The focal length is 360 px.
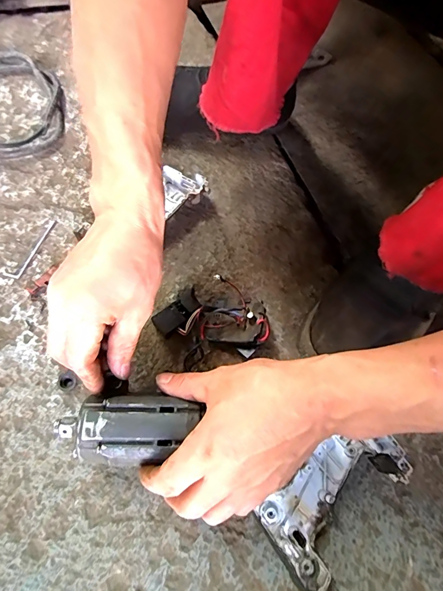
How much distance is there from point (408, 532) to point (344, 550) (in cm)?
6.4

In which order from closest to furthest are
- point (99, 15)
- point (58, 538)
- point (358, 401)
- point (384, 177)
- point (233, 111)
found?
point (358, 401) → point (99, 15) → point (58, 538) → point (233, 111) → point (384, 177)

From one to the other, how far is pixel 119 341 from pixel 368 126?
0.539 meters

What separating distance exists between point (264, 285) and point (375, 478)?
22.9 cm

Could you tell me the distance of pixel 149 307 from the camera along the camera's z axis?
0.298m

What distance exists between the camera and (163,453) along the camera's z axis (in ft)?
0.933

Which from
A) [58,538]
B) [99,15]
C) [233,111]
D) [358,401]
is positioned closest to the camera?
[358,401]

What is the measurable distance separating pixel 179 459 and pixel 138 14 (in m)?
0.317

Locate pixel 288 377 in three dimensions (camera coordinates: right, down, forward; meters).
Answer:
(0.046, 0.056, 0.247)

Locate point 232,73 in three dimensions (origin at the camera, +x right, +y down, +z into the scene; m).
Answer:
(0.010, -0.204, 0.331)

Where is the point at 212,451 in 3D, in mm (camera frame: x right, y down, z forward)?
(-6, 104, 240)

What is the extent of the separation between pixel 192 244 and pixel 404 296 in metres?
0.248

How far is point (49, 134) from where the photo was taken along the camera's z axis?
1.643ft

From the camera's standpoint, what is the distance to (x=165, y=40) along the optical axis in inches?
10.88

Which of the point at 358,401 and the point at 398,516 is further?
the point at 398,516

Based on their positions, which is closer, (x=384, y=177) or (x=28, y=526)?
(x=28, y=526)

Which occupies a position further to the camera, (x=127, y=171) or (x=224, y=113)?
(x=224, y=113)

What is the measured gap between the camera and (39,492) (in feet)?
1.053

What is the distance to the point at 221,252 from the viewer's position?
44.7 centimetres

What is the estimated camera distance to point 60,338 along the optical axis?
27.8 centimetres

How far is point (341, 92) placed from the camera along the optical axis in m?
0.607

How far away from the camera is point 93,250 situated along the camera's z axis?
0.901 ft

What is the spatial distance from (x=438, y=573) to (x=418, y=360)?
241 millimetres
